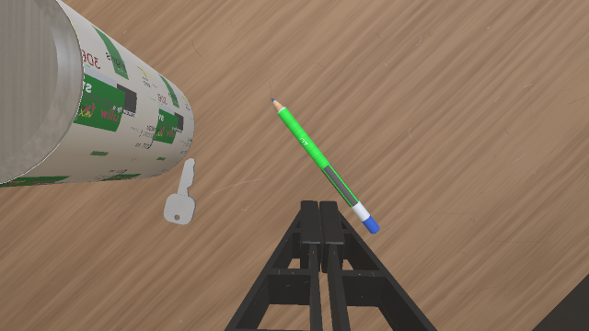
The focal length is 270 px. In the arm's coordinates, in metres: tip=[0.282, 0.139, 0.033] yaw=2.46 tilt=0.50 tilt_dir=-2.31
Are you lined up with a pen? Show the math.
Pen: pixel (326, 167)
Where the gripper would land: (309, 200)
Error right in the picture ≈ 0.011 m
Error up in the picture ≈ 0.024 m
Picture right, in the arm's axes = (cos(yaw), sin(yaw)) = (cos(2.46), sin(2.46)) = (-0.777, 0.630)
Picture up, in the arm's axes = (-sin(yaw), cos(yaw)) = (-0.630, -0.777)
Move = error right * picture right + error up * picture up = 0.011 * (-0.777, 0.630) + 0.024 * (-0.630, -0.777) = (-0.024, -0.012) m
Target = tip + move = (0.282, 0.139) + (-0.024, -0.012) = (0.258, 0.127) m
Distance to move = sqrt((-0.024)^2 + (-0.012)^2) = 0.027 m
Lined up (within 0.02 m)? 0.027 >= 0.02, so no
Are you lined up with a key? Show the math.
Key: pixel (182, 198)
Where the gripper would land: (309, 200)
Error right in the picture ≈ -0.089 m
Error up in the picture ≈ 0.001 m
Picture right, in the arm's axes = (cos(yaw), sin(yaw)) = (cos(2.46), sin(2.46)) = (-0.777, 0.630)
Picture up, in the arm's axes = (-sin(yaw), cos(yaw)) = (-0.630, -0.777)
Move = error right * picture right + error up * picture up = -0.089 * (-0.777, 0.630) + 0.001 * (-0.630, -0.777) = (0.069, -0.057) m
Target = tip + move = (0.282, 0.139) + (0.069, -0.057) = (0.351, 0.082) m
Distance to move = sqrt(0.069^2 + (-0.057)^2) = 0.089 m
Lined up (within 0.02 m)? 0.089 >= 0.02, so no
